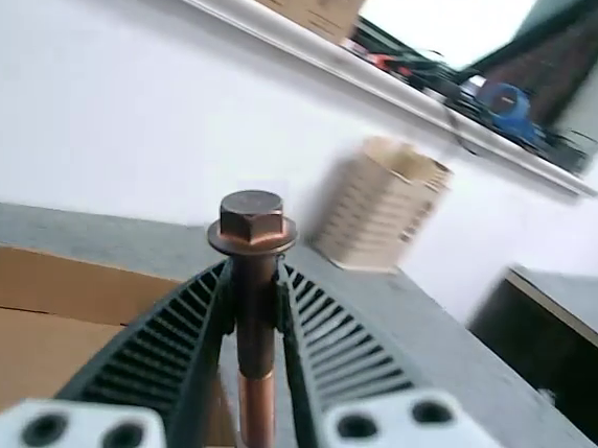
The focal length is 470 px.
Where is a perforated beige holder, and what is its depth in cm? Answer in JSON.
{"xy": [392, 187], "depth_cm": 63.0}
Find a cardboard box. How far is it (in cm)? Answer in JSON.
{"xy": [37, 312], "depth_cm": 34.3}
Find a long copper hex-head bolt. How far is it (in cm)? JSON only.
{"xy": [253, 231], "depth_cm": 11.1}
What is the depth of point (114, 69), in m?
0.436
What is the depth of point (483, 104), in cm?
79.2
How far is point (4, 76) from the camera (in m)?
0.394
